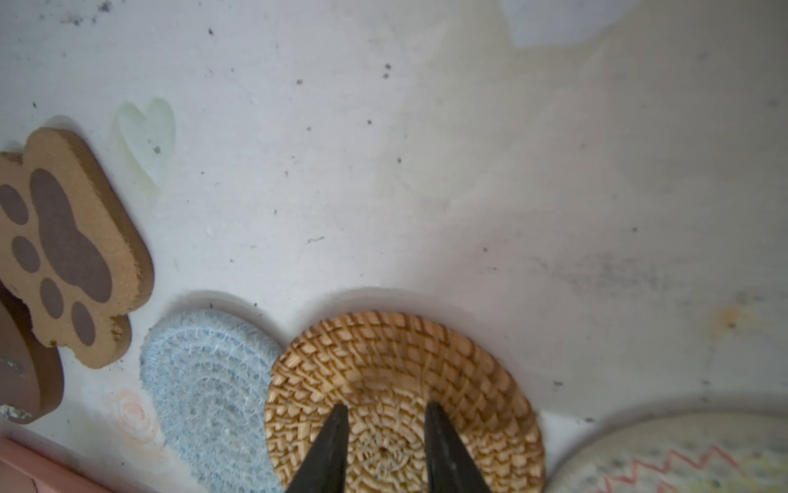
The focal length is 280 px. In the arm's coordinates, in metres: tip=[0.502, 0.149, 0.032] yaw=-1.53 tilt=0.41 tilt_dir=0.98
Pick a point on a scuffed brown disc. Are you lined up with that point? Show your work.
Scuffed brown disc: at (379, 362)
Where the gripper would land: (388, 407)
Error right in the picture ≈ -0.003 m
Error up in the picture ≈ 0.016 m
Picture right, in the arm's axes = (cos(yaw), sin(yaw)) = (cos(-1.53), sin(-1.53)) = (0.041, -0.999)
Picture up, in the arm's axes = (-sin(yaw), cos(yaw)) = (0.999, 0.041)
Move = error right × picture right + error up × picture up = -0.003 × (0.041, -0.999) + 0.016 × (0.999, 0.041) = (0.016, 0.004) m
Goal = tip + move = (0.502, 0.149) + (0.016, 0.004) = (0.518, 0.153) m
Length of the move = √(0.016² + 0.004²) = 0.016 m
Lined up (within 0.02 m)? 0.016 < 0.02, so yes
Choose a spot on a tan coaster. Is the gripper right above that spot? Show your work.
Tan coaster: at (75, 259)
Where the gripper would land: (388, 407)
Error right in the picture ≈ -0.171 m
Error up in the picture ≈ 0.039 m
Picture right, in the arm's axes = (cos(yaw), sin(yaw)) = (cos(-1.53), sin(-1.53)) = (0.041, -0.999)
Picture up, in the arm's axes = (-sin(yaw), cos(yaw)) = (0.999, 0.041)
Move = error right × picture right + error up × picture up = -0.171 × (0.041, -0.999) + 0.039 × (0.999, 0.041) = (0.032, 0.172) m
Goal = tip + move = (0.502, 0.149) + (0.032, 0.172) = (0.534, 0.321) m
Length of the move = √(0.032² + 0.172²) = 0.175 m
Lined up (within 0.02 m)? 0.175 ≥ 0.02, so no
